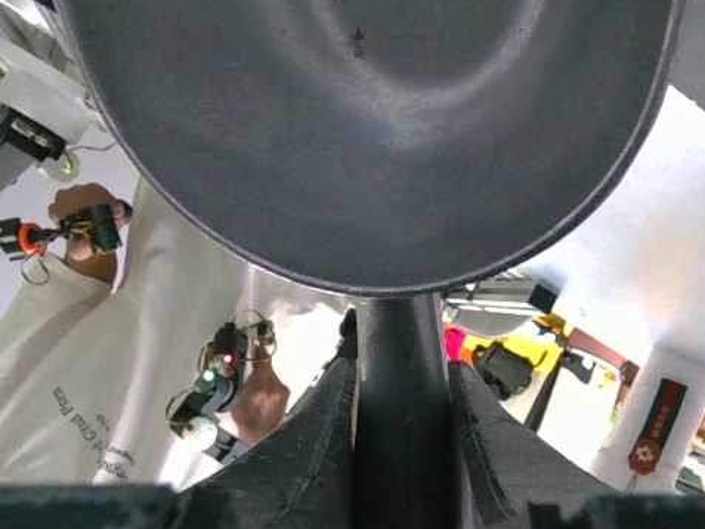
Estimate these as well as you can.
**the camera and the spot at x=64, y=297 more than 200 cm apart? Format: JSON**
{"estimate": false}

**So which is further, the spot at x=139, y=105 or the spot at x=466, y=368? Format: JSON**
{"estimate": "spot at x=466, y=368"}

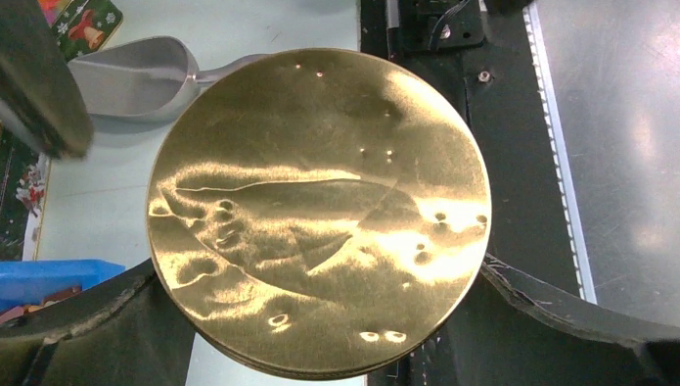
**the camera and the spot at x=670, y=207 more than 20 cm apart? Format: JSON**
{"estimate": true}

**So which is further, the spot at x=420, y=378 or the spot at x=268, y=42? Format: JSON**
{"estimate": "spot at x=268, y=42"}

